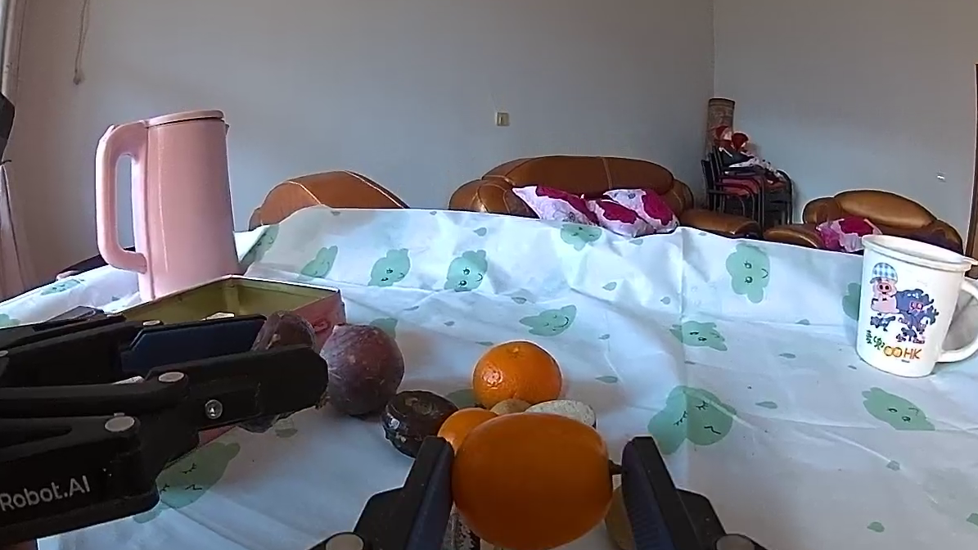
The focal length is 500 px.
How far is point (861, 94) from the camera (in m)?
3.274
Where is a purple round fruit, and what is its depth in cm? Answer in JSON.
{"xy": [367, 364], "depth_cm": 24.5}
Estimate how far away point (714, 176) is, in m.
4.083
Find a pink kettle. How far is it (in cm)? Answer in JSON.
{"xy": [185, 246], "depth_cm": 46.4}
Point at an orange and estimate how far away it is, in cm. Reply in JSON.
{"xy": [530, 479], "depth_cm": 10.5}
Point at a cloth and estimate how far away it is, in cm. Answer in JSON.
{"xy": [840, 453], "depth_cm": 22.3}
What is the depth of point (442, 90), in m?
2.708
